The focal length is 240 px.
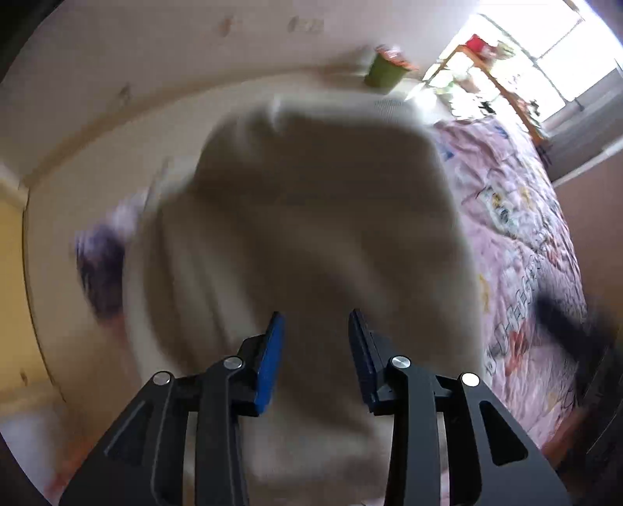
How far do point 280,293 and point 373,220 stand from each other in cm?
7.7

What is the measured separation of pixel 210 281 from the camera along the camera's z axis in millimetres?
162

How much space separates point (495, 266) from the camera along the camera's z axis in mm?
382

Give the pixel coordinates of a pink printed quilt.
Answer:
(522,249)

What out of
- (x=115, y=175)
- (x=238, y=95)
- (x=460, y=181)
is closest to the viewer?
(x=460, y=181)

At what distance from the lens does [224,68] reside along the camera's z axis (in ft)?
2.96

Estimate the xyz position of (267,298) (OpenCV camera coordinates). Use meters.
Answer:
(-0.030, 0.027, 0.159)

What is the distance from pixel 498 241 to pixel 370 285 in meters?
0.46

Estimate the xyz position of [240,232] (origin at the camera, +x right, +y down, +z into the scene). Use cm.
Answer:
(-5.3, -1.9, 17.3)

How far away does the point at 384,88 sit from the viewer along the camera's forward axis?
1.30m

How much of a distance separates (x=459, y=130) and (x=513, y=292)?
432 millimetres

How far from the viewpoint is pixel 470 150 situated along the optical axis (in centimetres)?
46.2

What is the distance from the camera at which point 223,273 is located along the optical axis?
166 millimetres

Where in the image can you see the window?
(545, 43)

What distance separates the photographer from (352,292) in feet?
0.47

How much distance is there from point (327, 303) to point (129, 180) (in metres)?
1.03

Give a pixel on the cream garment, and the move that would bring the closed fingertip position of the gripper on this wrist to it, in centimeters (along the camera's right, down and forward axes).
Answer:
(312,218), offset (0.0, -6.1, 2.7)

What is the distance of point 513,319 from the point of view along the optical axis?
1.216 ft

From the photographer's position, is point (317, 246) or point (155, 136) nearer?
point (317, 246)

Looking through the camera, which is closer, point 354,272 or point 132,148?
point 354,272
